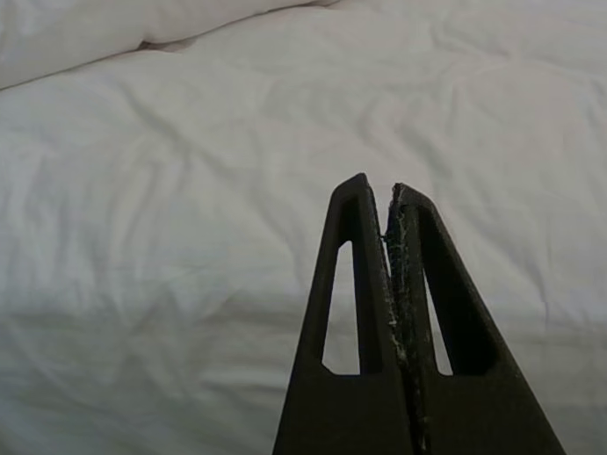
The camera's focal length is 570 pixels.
Q: is point (524,242) more distant from the lens than point (500,148)
(Y/N)
A: N.
Q: quick q: point (241,329) farther from cam than point (33,158)? (Y/N)
A: N.
Q: How far into the scene is point (101,77), counting from the camera?
A: Approx. 539 millimeters.
Q: Compute the depth of point (278,149) in camera coordinates.
A: Approx. 432 millimeters.
